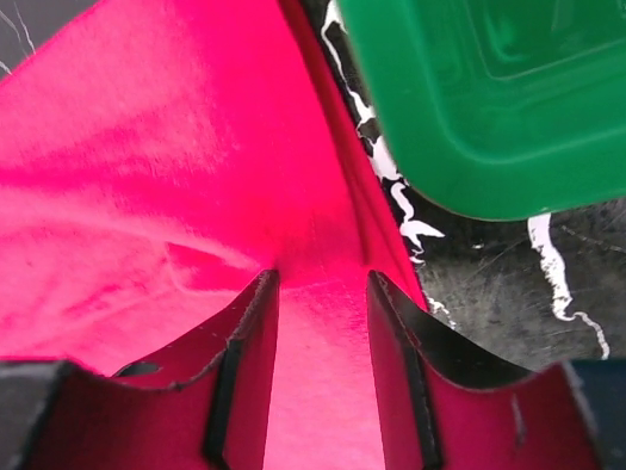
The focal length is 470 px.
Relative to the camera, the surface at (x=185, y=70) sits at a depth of 15 centimetres.
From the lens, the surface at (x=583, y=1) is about 11 centimetres away.
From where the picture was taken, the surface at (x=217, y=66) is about 14 centimetres away.
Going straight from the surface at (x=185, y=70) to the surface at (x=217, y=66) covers 1 centimetre.
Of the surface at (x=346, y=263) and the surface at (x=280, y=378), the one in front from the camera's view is the surface at (x=346, y=263).
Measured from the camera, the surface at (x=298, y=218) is 16 centimetres away.
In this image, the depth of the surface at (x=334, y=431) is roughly 20 centimetres.
